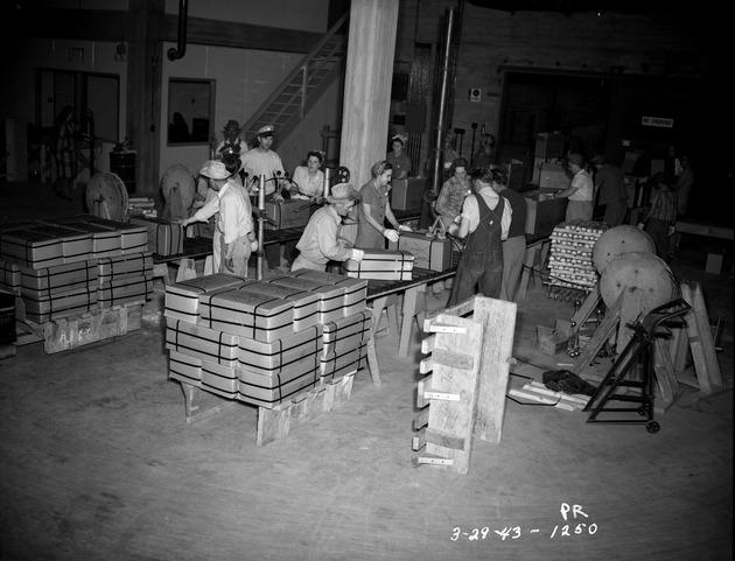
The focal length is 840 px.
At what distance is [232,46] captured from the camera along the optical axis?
21.8 metres

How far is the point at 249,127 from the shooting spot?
20938 mm

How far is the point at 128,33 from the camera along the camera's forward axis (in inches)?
789

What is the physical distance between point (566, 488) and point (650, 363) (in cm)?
234

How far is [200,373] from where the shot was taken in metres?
7.77

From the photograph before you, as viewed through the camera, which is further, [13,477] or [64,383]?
[64,383]

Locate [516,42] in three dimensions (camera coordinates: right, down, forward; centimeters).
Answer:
(416, -665, 2361)

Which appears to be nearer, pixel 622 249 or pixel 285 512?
pixel 285 512

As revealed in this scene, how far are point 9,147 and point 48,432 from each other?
14.9 meters

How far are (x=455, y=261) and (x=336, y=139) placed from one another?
430 inches

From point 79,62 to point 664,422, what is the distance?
17.6m

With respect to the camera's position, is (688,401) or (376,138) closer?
(688,401)

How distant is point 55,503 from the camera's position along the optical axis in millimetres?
6602

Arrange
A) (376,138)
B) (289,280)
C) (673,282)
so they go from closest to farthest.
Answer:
(289,280) < (673,282) < (376,138)

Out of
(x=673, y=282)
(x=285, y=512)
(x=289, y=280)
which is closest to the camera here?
(x=285, y=512)

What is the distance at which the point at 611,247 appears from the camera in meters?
11.5

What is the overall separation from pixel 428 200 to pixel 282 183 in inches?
88.8

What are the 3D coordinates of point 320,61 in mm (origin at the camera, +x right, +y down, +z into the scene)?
(-1244, -5776, 22250)

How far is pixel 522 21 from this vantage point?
2341 centimetres

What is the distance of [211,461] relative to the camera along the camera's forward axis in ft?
24.6

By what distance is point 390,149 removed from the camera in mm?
22359

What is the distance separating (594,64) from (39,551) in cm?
2030

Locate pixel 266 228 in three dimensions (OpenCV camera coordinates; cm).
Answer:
(-149, -78, 1248)
